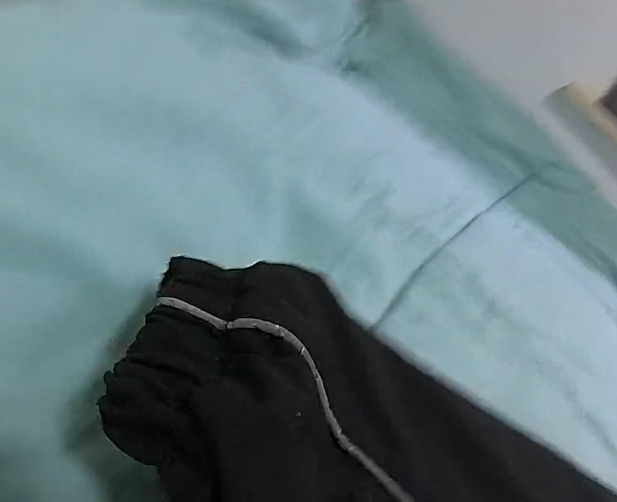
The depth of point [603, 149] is 79.2 cm.
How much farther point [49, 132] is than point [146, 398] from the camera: 8.9 cm.
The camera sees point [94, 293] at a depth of 15.6 cm.
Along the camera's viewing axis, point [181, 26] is 40.1 cm out.
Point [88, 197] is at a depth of 19.2 cm.
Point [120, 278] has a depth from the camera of 16.9 cm.
